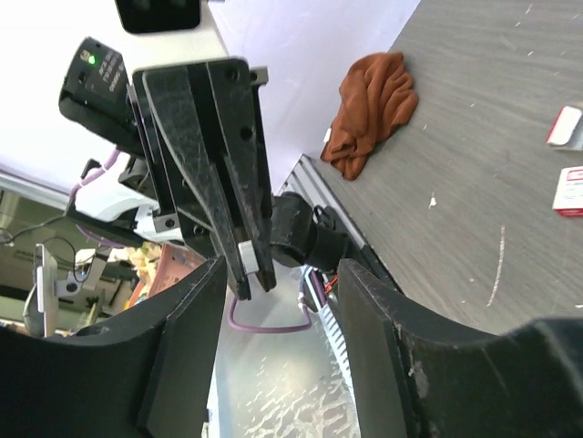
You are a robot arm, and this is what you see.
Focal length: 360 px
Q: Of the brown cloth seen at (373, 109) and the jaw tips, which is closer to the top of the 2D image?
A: The brown cloth seen at (373, 109)
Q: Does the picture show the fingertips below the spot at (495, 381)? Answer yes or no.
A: No
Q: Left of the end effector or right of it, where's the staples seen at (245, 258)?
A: Left
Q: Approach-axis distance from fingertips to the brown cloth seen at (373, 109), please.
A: Roughly 386 millimetres
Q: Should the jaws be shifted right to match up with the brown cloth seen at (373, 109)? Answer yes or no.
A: Yes
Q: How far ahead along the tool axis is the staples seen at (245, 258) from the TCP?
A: Roughly 10 millimetres
